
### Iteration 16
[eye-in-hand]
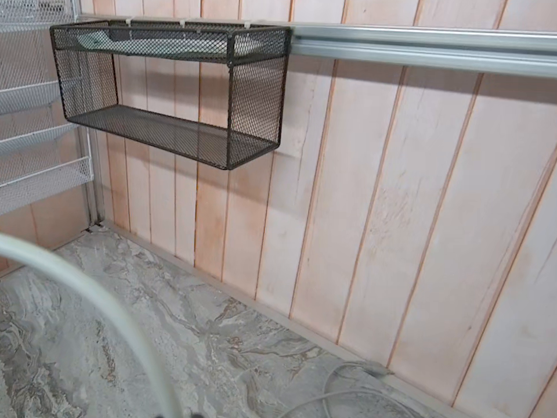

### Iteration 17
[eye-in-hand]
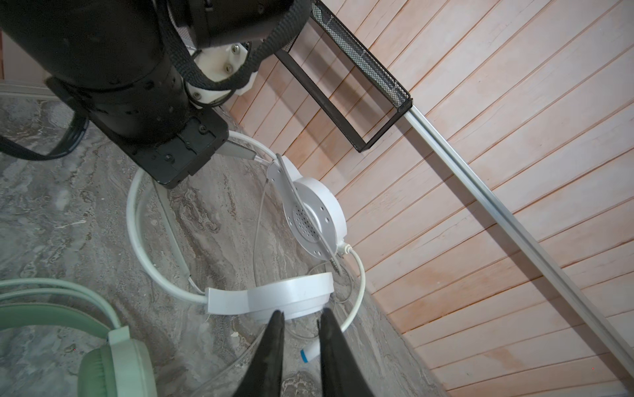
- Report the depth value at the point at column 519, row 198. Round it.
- Roughly 0.49 meters
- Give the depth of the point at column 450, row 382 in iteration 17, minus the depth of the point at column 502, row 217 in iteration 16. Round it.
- 0.16 meters
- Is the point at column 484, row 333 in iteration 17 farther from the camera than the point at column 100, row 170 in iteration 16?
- No
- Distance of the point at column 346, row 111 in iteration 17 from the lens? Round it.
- Roughly 0.61 meters
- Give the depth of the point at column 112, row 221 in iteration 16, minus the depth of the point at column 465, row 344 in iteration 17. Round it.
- 0.23 meters
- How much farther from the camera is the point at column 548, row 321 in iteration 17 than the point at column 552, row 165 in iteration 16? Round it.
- 0.07 meters
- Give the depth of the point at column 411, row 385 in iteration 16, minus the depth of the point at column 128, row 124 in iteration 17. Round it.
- 0.42 meters
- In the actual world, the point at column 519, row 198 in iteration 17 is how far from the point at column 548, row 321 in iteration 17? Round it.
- Roughly 0.28 meters
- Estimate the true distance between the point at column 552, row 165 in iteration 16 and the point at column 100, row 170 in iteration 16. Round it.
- Roughly 0.72 meters
